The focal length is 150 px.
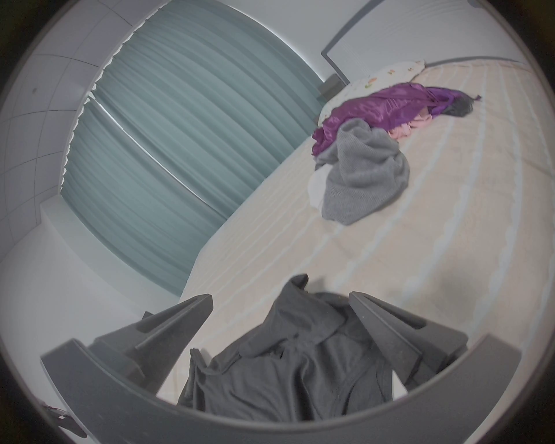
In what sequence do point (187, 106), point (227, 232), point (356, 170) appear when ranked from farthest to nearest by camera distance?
point (187, 106) → point (227, 232) → point (356, 170)

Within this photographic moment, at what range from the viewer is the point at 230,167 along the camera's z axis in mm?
1326

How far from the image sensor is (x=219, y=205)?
4.816 feet

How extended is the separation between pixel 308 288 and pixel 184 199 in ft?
5.113

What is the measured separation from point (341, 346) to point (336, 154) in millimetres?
330

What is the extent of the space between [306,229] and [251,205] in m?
0.616

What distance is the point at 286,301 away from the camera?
0.159 m

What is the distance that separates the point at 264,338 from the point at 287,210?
35.1cm

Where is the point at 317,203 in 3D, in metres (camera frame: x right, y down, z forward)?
(0.088, -0.041, 0.319)

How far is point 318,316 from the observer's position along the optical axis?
0.480ft

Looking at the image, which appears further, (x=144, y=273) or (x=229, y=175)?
(x=144, y=273)

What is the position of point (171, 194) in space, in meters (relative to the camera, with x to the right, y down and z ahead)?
(-1.087, -0.281, 1.326)

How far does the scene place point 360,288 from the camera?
162 mm

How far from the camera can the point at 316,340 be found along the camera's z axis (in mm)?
140

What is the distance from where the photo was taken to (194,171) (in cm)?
128.1

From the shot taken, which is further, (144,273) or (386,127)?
(144,273)

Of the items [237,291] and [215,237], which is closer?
[237,291]

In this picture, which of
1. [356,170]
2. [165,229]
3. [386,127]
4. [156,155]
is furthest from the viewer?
[165,229]

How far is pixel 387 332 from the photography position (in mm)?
49

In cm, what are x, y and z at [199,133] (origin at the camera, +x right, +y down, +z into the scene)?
(-70.7, -80.9, 113.9)

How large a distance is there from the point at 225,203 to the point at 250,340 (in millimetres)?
1425

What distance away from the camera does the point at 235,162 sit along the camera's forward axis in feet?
4.309

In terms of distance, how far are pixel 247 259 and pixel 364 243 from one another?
333 millimetres
